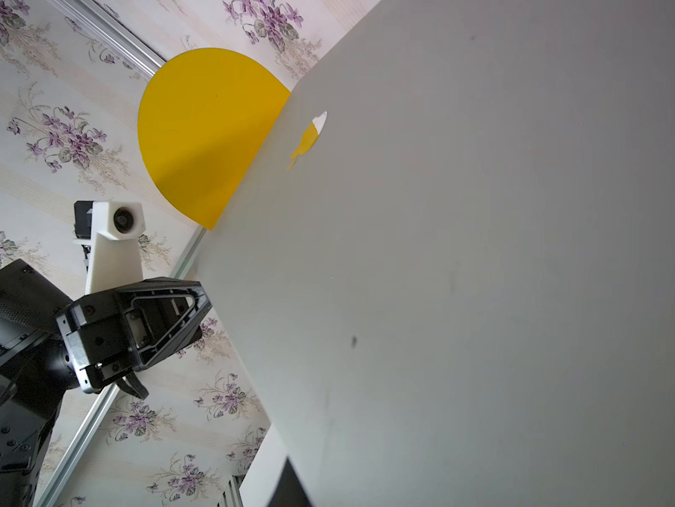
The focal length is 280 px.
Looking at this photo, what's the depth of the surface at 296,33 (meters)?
around 0.363 m
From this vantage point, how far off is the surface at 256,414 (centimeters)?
around 79.7 cm
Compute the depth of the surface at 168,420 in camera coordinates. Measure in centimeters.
around 67.8 cm
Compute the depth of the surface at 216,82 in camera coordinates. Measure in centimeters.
around 32.7 cm
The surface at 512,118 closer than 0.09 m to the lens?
yes
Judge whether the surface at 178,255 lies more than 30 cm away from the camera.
yes
